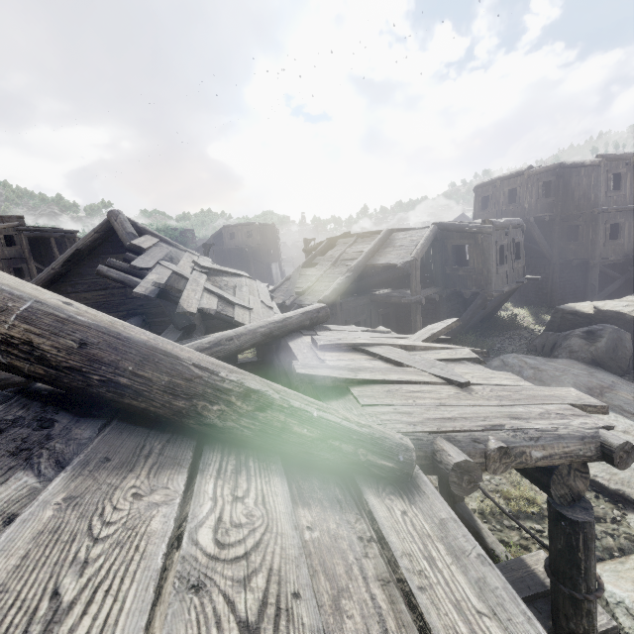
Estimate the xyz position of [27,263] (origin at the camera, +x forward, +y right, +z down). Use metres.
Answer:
(28.72, -26.25, -4.89)

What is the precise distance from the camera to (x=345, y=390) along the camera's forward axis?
142 inches

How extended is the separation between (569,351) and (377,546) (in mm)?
13068

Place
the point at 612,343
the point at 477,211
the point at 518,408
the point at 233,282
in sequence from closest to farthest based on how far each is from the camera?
the point at 518,408 < the point at 233,282 < the point at 612,343 < the point at 477,211

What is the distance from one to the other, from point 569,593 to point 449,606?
140 inches

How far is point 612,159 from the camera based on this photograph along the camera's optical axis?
17578 mm

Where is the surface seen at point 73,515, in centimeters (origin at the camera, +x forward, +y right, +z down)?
(100, -77, 63)

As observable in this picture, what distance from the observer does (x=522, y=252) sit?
16.3 m

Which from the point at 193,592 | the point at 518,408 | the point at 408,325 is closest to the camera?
the point at 193,592

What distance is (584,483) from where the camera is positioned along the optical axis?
3.43 meters

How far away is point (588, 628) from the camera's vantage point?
3451 mm

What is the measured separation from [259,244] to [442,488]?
4081 centimetres

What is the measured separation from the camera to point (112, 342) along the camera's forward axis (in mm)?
1571

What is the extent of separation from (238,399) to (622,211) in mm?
25319

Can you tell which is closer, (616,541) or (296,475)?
(296,475)

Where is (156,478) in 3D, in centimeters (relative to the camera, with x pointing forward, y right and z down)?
(129, -66, 66)

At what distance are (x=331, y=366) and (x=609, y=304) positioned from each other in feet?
45.8

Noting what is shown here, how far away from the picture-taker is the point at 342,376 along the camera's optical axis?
3641 millimetres

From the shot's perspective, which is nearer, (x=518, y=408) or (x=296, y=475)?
(x=296, y=475)

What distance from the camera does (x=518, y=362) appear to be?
10.5m

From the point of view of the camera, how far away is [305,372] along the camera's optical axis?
3549 mm

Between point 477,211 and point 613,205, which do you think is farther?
point 477,211

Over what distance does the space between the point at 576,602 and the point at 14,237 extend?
39.7 metres
